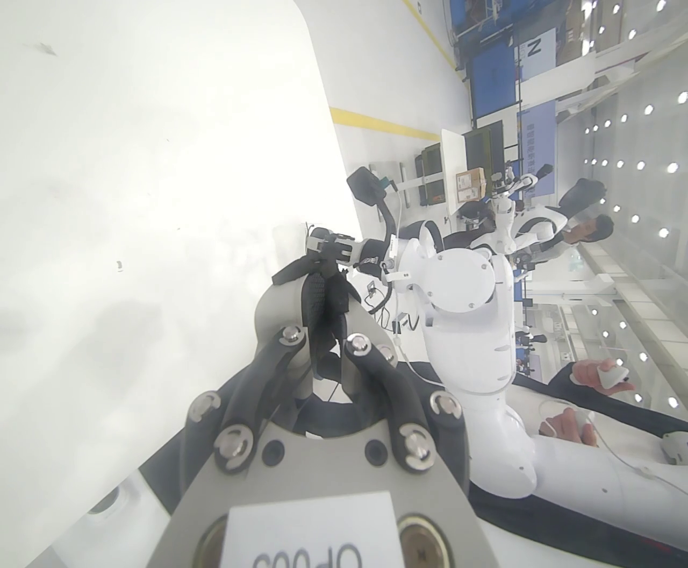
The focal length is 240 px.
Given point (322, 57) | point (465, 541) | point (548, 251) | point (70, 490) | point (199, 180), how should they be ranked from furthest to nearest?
point (548, 251) > point (322, 57) > point (199, 180) > point (70, 490) > point (465, 541)

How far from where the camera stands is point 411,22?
117.06 inches

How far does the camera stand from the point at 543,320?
14.822 ft

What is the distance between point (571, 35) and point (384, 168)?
16.751 feet

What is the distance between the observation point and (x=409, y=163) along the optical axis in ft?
9.308

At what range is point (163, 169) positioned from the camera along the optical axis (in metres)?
0.299

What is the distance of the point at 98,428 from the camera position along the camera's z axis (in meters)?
0.246

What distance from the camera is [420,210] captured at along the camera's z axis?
9.861 ft

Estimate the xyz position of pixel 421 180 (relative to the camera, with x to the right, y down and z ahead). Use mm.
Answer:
(796, -892, 2110)

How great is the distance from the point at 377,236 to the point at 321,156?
1714 millimetres

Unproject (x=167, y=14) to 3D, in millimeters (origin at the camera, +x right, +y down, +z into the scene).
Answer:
(-209, -343, 307)

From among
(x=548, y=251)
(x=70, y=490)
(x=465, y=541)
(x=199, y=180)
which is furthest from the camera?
(x=548, y=251)

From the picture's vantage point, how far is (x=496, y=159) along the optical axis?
9.237ft

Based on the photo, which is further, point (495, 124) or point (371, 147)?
point (495, 124)

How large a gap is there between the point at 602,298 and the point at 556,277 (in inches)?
29.00

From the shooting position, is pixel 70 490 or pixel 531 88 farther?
pixel 531 88

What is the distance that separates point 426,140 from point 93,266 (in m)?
3.949

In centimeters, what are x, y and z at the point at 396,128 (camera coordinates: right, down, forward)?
(70.7, -164.1, 256.3)

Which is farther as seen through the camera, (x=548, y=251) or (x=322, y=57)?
(x=548, y=251)

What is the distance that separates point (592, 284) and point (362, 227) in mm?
5282

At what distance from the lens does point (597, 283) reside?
14.587ft

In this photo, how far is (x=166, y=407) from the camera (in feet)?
0.966

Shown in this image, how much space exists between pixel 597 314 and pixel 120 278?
656.2cm
